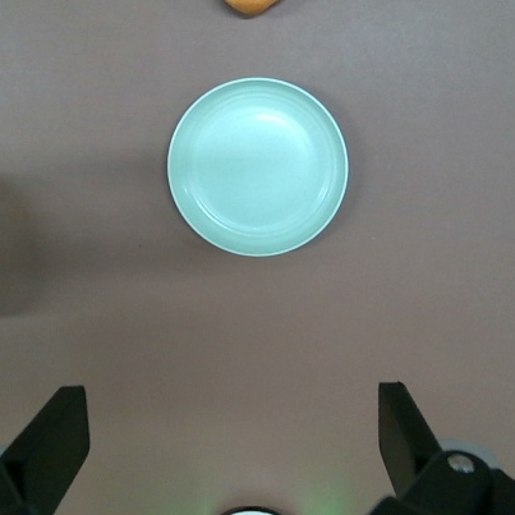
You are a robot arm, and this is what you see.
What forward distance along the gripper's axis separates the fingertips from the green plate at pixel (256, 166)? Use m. 0.412 metres
